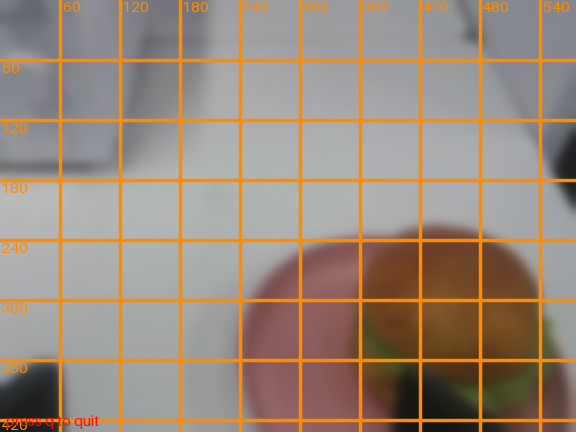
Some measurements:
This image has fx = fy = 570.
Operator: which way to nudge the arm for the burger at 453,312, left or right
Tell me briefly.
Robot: It's right for the burger at 453,312.
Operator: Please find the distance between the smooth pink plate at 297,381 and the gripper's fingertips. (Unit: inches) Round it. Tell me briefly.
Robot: About 11 inches from the smooth pink plate at 297,381.
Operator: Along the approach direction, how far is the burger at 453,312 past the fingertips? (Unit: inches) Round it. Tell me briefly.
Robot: 7 inches from the fingertips.
